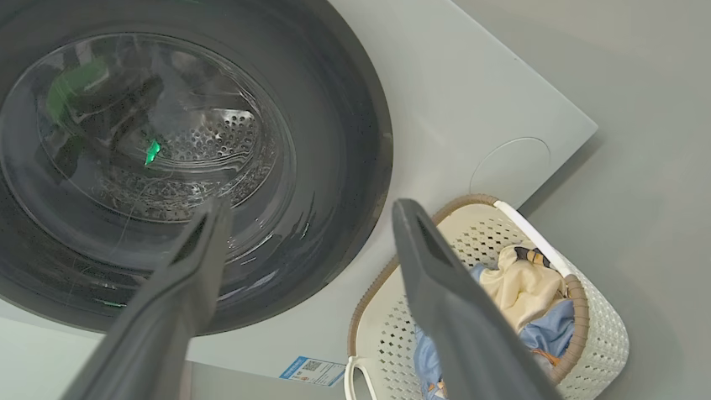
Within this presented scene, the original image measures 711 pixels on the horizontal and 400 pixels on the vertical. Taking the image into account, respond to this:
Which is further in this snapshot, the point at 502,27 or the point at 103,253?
the point at 502,27

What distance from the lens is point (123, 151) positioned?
40.1 cm

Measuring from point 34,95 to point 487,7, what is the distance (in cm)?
74.3

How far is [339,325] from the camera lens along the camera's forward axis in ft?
1.920

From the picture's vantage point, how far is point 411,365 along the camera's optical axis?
1.793ft

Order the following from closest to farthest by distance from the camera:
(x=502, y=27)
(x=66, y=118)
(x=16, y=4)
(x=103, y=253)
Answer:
(x=16, y=4) < (x=66, y=118) < (x=103, y=253) < (x=502, y=27)

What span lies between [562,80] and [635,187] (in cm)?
19.3

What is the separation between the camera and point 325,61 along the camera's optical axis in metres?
0.327

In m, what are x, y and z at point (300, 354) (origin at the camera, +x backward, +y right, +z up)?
(-0.605, -0.081, -0.222)

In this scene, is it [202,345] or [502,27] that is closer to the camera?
[202,345]

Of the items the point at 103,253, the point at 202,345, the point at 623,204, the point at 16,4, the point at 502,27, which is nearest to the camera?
the point at 16,4

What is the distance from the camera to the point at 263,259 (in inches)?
18.21

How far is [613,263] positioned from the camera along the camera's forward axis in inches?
18.42

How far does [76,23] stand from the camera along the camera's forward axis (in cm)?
29.0

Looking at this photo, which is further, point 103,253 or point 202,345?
point 202,345

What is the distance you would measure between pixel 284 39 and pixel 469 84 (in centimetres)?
19.5

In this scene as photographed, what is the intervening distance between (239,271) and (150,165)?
0.157 metres

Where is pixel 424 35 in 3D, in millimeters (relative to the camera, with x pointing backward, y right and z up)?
(-371, 62, 148)

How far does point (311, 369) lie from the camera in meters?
0.635

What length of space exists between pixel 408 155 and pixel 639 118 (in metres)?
0.274

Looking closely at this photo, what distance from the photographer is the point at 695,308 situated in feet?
1.322

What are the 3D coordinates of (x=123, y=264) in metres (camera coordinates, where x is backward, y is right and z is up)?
(-0.444, -0.266, -0.075)

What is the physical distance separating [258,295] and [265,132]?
19.2 centimetres
